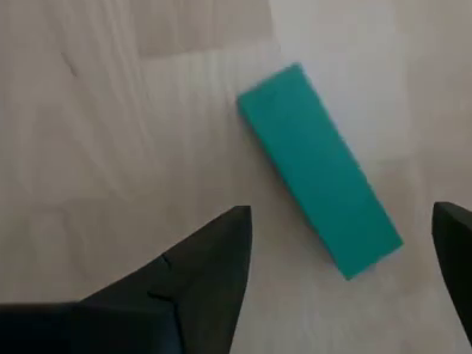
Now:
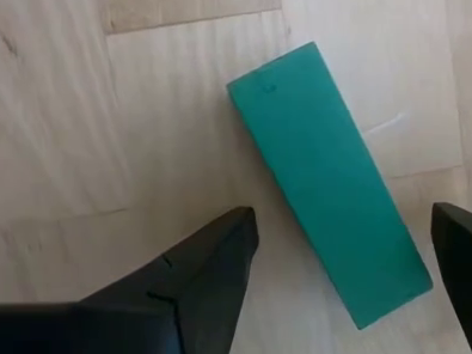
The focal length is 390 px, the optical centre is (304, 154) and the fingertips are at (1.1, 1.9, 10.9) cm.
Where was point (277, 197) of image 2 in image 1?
[277, 182]
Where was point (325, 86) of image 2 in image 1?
[311, 97]
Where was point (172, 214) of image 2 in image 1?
[192, 197]
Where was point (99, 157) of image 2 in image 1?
[136, 151]
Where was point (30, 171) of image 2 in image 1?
[81, 161]
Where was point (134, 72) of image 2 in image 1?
[162, 86]
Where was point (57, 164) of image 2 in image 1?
[103, 156]
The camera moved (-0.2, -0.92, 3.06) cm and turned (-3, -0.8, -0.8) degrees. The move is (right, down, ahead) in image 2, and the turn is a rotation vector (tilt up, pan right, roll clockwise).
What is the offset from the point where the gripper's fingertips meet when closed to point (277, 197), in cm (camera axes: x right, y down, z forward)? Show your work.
Match in image 1: (277, 182)
Lens distortion: small
Corrected for the turn = (277, 182) rotated by (3, 0.8, 0.8) degrees = (282, 161)
Disparity in y = 161 - 197 = -36 px
Pixels from centre = 161 - 154 = 7 px
Depth = (focal length * move down - pixels from centre * move ahead) / disparity = (390 * (-0.92) - 7 * 3.06) / (-36) = (-358.8 - 21.42) / (-36) = -380.22 / (-36) = 10.6 cm
Right of the camera = (x - centre x) * depth / focal length = (277 - 304) * 10.6 / 390 = -0.7 cm
Down from the camera = (y - centre y) * depth / focal length = (197 - 154) * 10.6 / 390 = 1.2 cm
From the fingertips = (right, down, depth) - fingertips = (-0.7, 1.2, 10.6) - (1.1, 1.9, 10.9) = (-1.8, -0.7, -0.3) cm
Would closing now pinch that exact spot? yes
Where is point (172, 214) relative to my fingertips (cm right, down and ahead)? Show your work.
Match in image 1: (192, 197)
Lens distortion: small
Corrected for the turn = (192, 197) rotated by (3, 0.8, 0.8) degrees = (198, 175)
Disparity in y = 175 - 214 = -39 px
Pixels from centre = 175 - 154 = 21 px
Depth = (focal length * move down - pixels from centre * move ahead) / disparity = (390 * (-0.92) - 21 * 3.06) / (-39) = (-358.8 - 64.26) / (-39) = -423.06 / (-39) = 10.8 cm
Right of the camera = (x - centre x) * depth / focal length = (172 - 304) * 10.8 / 390 = -3.7 cm
Down from the camera = (y - centre y) * depth / focal length = (214 - 154) * 10.8 / 390 = 1.7 cm
From the fingertips = (right, down, depth) - fingertips = (-3.7, 1.7, 10.8) - (1.1, 1.9, 10.9) = (-4.8, -0.2, -0.1) cm
Would closing now pinch that exact spot? maybe
